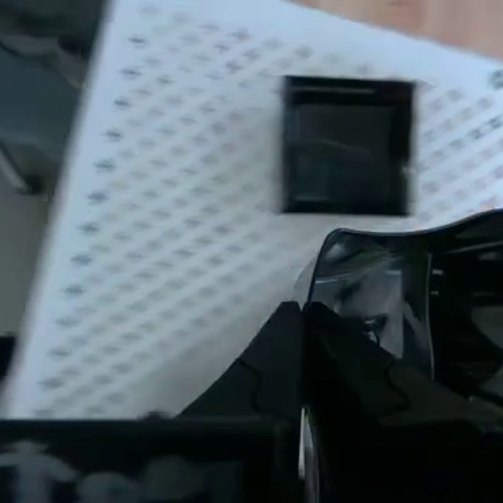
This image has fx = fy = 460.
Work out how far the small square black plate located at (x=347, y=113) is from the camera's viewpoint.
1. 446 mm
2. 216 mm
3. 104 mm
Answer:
2
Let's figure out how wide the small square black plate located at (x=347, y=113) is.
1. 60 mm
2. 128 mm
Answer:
1
